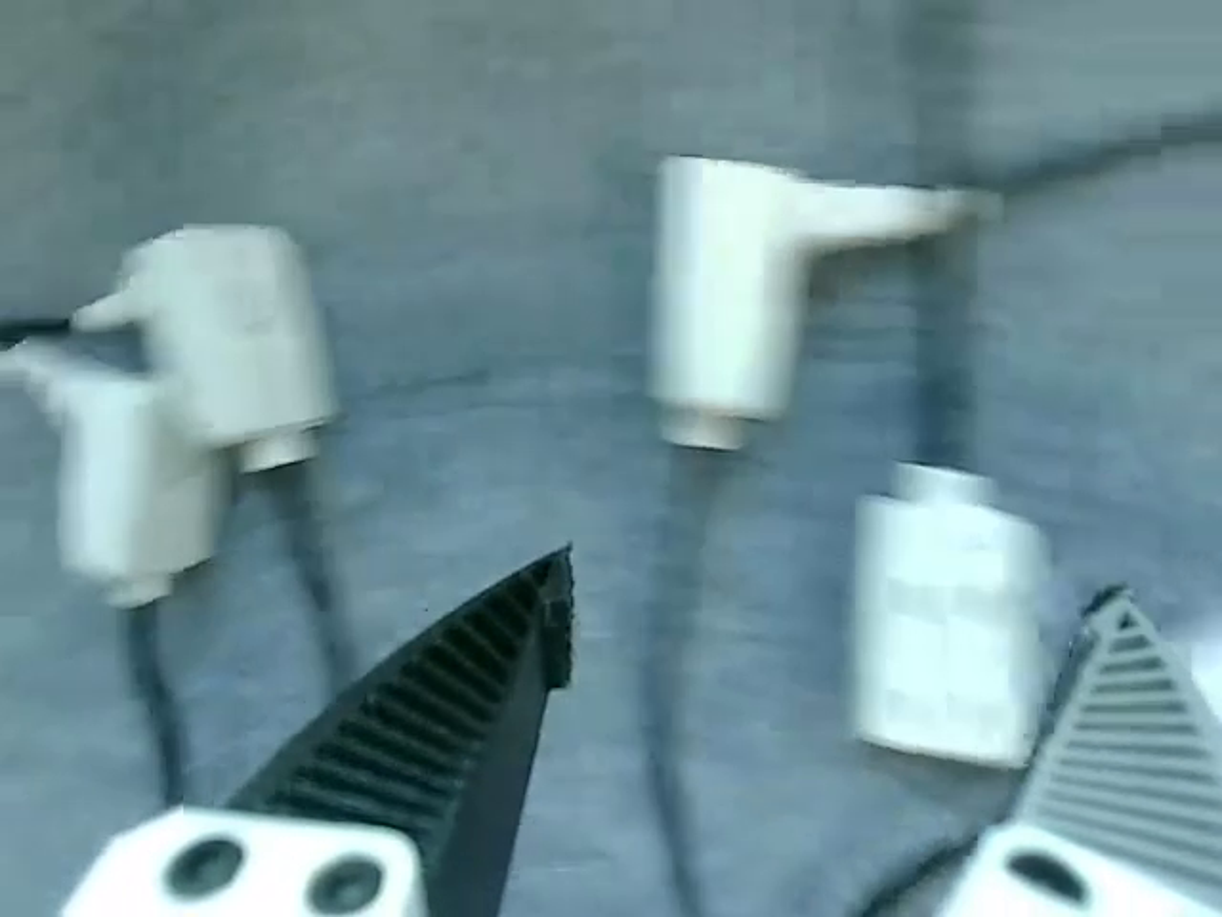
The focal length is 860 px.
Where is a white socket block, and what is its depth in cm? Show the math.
Pixel: (951, 572)
Endpoints: (942, 756), (955, 472)
Size in the image = √((955 − 942)² + (756 − 472)²) = 284 px
Physical size ≈ 6.0 cm
Depth = focal length × physical size / size in the image = 860 × 6.0 / 284 = 18.2 cm
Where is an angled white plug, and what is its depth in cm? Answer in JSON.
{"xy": [218, 295], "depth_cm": 21.4}
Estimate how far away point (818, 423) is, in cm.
20.7
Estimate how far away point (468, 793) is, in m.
0.091
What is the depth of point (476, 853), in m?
0.093
